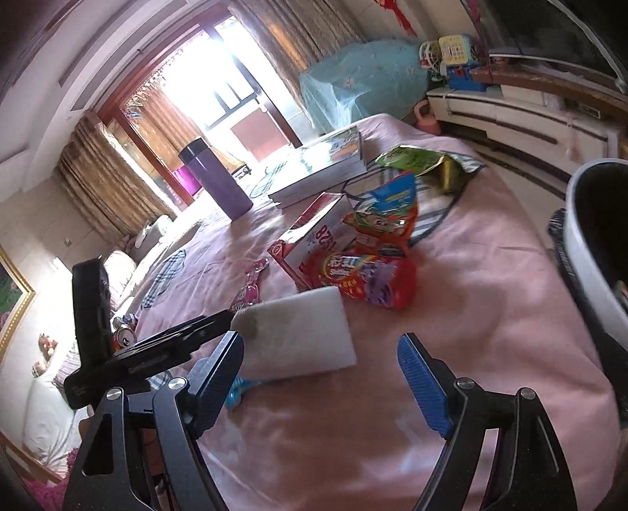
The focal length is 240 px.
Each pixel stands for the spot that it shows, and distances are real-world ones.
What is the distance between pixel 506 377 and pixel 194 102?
13.382 ft

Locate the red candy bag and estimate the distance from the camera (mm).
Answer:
(365, 277), 161 mm

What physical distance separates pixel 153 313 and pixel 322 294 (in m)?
0.446

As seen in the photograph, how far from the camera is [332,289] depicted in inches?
6.01

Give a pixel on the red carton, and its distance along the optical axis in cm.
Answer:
(309, 236), 20.5 cm

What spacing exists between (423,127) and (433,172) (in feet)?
4.822

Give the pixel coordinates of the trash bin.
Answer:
(589, 239)

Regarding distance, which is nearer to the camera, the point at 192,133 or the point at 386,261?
the point at 386,261

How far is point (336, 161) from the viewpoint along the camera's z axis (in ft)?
1.055

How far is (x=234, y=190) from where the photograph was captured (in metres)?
0.461

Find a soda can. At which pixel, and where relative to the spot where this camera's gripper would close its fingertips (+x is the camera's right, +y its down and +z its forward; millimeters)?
(125, 336), offset (-414, 105, 248)

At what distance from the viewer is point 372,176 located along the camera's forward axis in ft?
0.971

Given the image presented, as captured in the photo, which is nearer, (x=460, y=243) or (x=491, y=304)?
(x=491, y=304)

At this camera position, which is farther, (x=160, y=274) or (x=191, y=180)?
(x=191, y=180)

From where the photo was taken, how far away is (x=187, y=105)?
258.1 centimetres

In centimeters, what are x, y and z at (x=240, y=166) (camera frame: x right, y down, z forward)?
(-123.9, -162.5, 341.2)

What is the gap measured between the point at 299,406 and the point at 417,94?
166.8cm

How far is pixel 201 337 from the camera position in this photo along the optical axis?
0.560ft

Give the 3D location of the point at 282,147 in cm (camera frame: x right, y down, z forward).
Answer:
(-52.8, -178.1, 319.1)

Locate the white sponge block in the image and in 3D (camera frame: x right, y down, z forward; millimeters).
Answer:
(298, 332), at (-12, 37, 142)

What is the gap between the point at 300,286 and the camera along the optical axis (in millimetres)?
226

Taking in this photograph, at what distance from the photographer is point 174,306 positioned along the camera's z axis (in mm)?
375

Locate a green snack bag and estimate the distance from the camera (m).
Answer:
(424,161), 0.211 m
